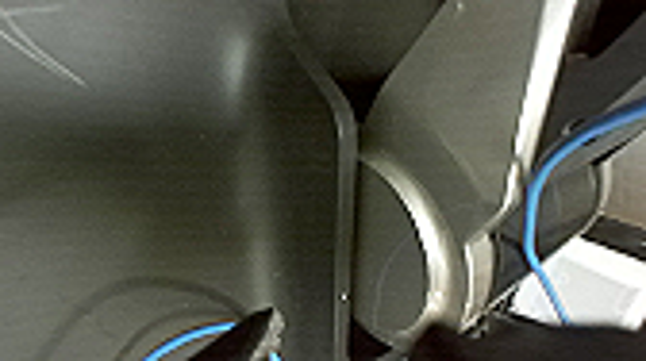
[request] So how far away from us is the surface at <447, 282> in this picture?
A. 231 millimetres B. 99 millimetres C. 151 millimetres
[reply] C
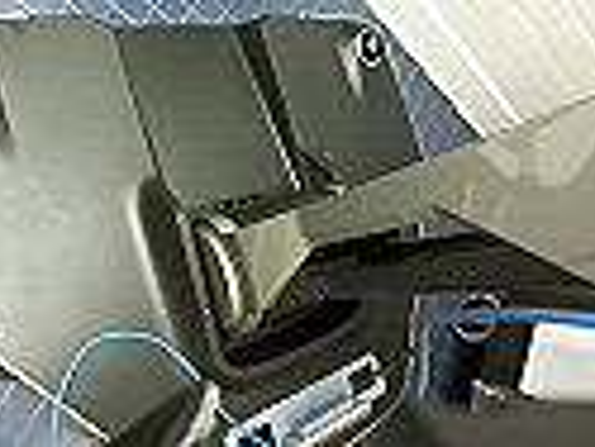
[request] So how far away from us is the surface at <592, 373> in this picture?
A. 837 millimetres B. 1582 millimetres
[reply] A
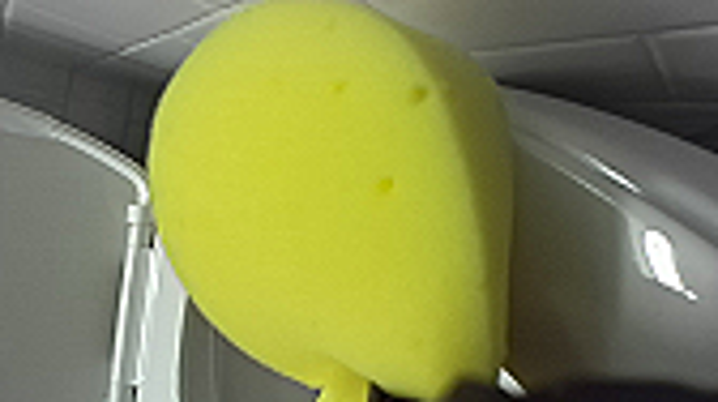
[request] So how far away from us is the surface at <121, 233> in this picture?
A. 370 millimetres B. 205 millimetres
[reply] A
